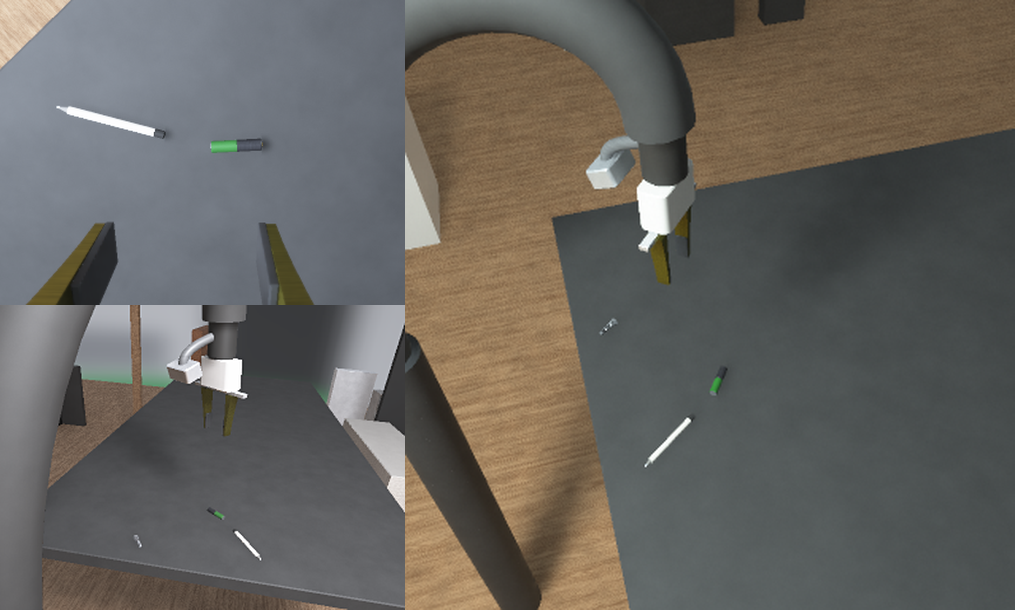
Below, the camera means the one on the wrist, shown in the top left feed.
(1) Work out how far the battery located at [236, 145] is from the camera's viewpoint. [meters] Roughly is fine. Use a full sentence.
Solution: The camera is separated from the battery located at [236, 145] by 0.32 meters.
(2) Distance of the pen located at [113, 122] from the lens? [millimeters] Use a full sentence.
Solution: The camera sees the pen located at [113, 122] at a depth of 325 millimeters.
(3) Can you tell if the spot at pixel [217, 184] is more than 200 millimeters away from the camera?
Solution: yep
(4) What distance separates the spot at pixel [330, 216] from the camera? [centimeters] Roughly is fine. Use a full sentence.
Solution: The estimated depth of the spot at pixel [330, 216] from the camera is 35 centimeters.
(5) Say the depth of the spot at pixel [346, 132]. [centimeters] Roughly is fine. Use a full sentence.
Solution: From the lens, the spot at pixel [346, 132] is about 32 centimeters away.
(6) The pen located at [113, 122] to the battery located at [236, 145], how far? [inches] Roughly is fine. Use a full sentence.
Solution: In the real scene, the pen located at [113, 122] and the battery located at [236, 145] are separated by 4 inches, point to point.
